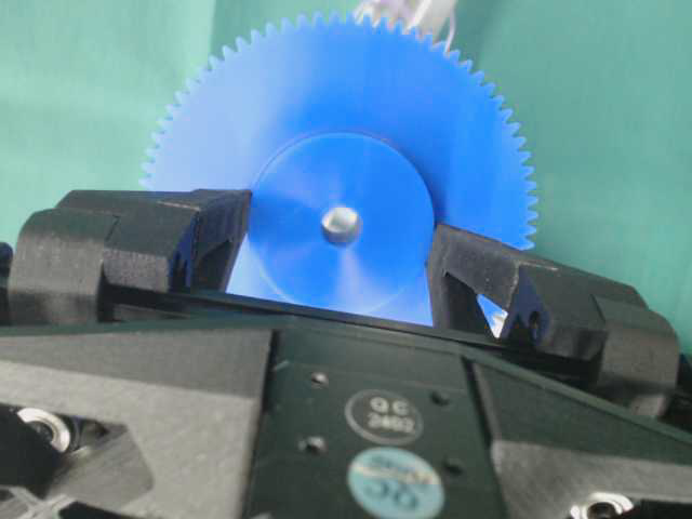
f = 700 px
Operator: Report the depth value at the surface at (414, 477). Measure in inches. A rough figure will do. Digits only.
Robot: 3
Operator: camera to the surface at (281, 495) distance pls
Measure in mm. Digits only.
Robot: 74
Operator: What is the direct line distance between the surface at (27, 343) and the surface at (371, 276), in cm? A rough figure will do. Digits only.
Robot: 10
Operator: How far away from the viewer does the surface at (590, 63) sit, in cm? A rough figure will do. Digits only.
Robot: 29
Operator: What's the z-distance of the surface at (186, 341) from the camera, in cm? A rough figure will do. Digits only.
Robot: 10
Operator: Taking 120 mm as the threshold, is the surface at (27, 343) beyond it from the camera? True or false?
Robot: False.
